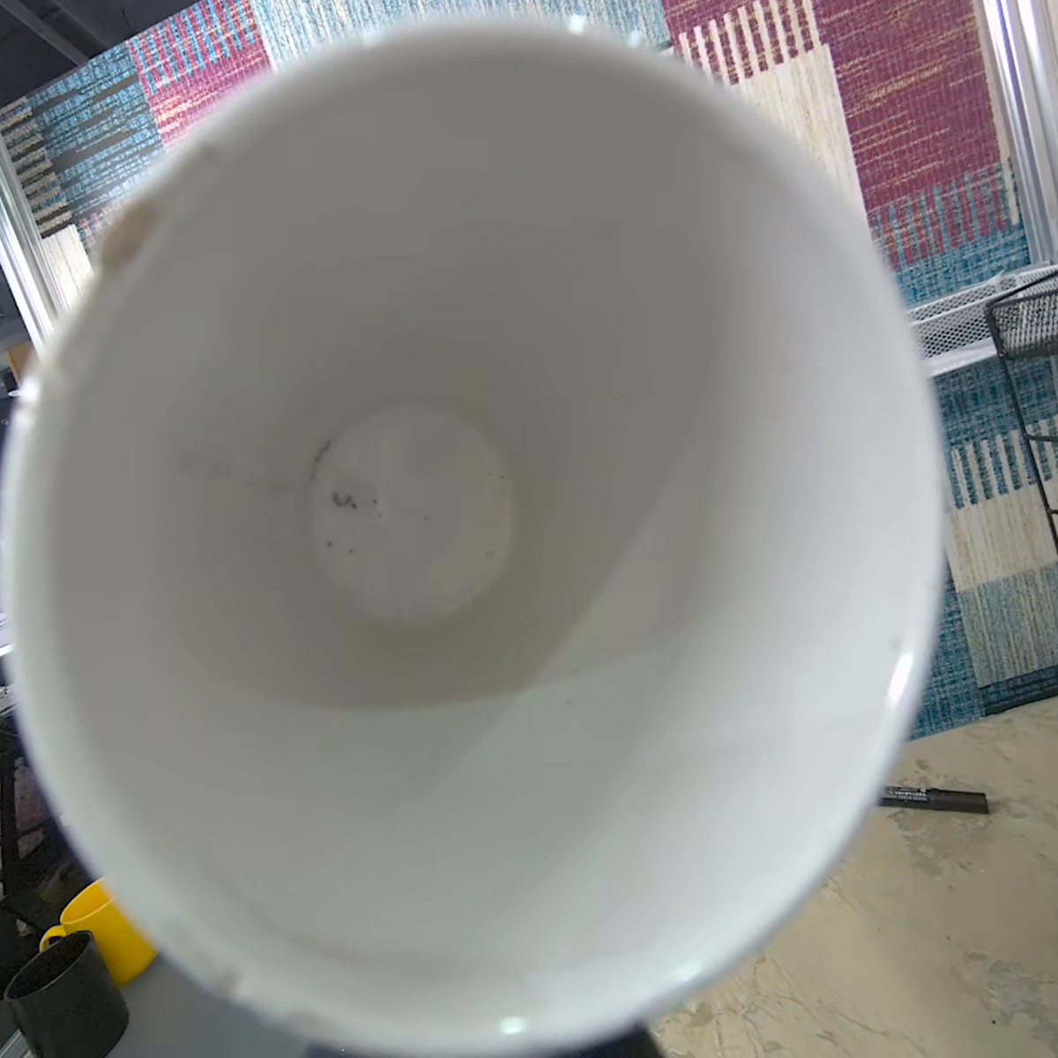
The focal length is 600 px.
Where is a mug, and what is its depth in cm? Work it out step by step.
Location: (90, 912)
Edge pixels: (65, 907), (129, 981)
Size in the image = √((129 − 65)² + (981 − 907)²) = 98 px
Actual size ≈ 11.0 cm
Depth = focal length × actual size ÷ size in the image = 600 × 11.0 ÷ 98 = 67.3 cm
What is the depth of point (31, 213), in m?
0.666
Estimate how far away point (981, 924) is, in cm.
42.6
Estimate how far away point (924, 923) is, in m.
0.442
